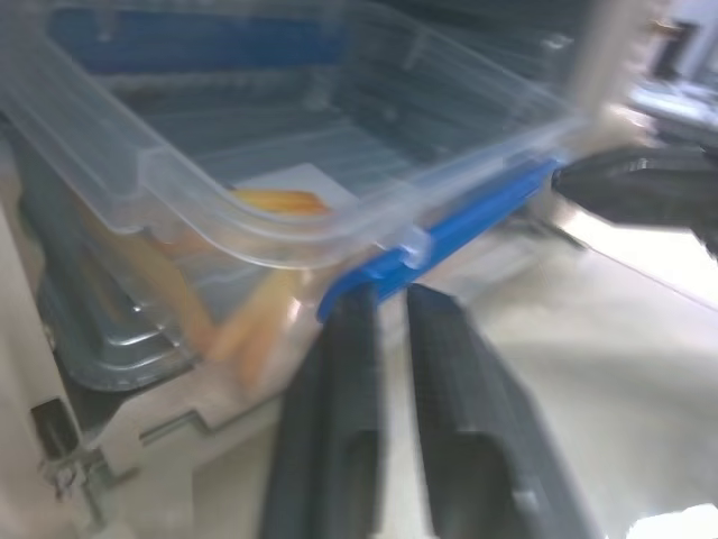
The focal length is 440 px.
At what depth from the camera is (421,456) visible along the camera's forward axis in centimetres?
6.8

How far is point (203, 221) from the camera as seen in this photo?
85mm

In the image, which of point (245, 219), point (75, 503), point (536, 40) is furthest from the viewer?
point (536, 40)

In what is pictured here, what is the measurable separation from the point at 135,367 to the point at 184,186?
0.073m

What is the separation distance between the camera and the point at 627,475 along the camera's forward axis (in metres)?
0.163

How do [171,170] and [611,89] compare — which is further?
[611,89]

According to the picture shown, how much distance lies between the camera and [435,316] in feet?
0.261

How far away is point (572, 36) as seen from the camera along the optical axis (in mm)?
233

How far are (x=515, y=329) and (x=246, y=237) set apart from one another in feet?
0.575

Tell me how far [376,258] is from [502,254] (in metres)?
0.191

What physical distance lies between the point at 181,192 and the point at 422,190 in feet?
0.202

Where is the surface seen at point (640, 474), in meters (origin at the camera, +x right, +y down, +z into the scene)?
(0.105, 0.076, 0.164)

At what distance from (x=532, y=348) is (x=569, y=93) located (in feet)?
0.466

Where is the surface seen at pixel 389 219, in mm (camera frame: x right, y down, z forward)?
(7, -12, 105)

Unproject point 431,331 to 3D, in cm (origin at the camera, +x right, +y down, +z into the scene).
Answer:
(1.2, 1.0, 7.5)

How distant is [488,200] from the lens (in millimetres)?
153

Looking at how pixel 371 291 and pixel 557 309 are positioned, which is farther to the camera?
pixel 557 309

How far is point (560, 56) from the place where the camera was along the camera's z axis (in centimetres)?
24.1

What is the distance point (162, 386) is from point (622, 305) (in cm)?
24.4

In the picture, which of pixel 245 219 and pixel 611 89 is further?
pixel 611 89

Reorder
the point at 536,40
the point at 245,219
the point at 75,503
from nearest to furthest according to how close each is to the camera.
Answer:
the point at 245,219 < the point at 75,503 < the point at 536,40

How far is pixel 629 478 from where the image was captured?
0.161 metres

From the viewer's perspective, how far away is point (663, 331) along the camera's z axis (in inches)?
9.32
